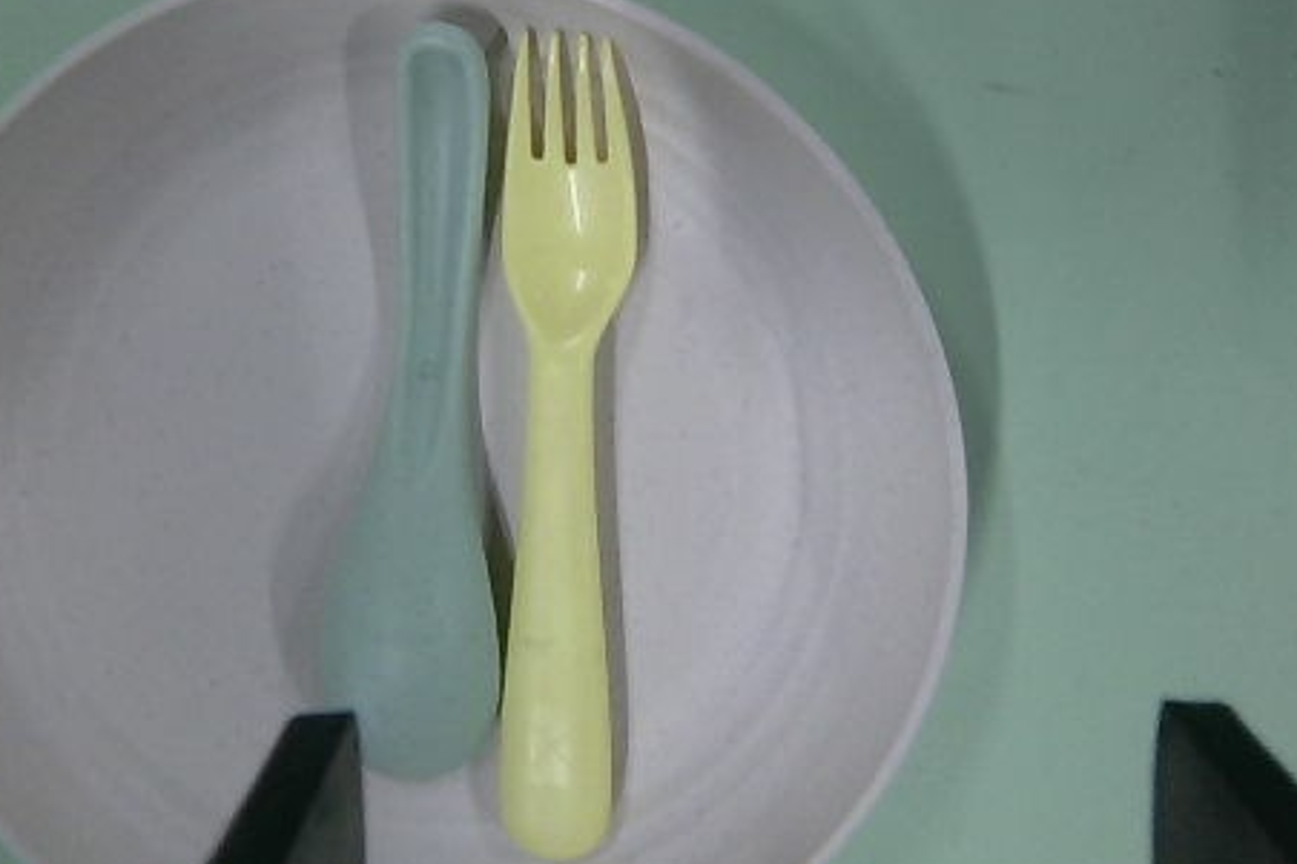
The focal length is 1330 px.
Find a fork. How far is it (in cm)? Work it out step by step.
Pixel: (572, 210)
Endpoints: (566, 859), (570, 90)
Span in pixels = √((570 − 566)² + (859 − 90)²) = 769 px
Physical span ≈ 15.2 cm
Distance = focal length × physical span / span in pixels = 1330 × 15.2 / 769 = 26.3 cm
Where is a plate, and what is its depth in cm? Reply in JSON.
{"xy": [133, 354], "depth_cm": 25.7}
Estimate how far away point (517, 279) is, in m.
0.25
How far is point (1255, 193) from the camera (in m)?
0.26
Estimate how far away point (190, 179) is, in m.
0.25
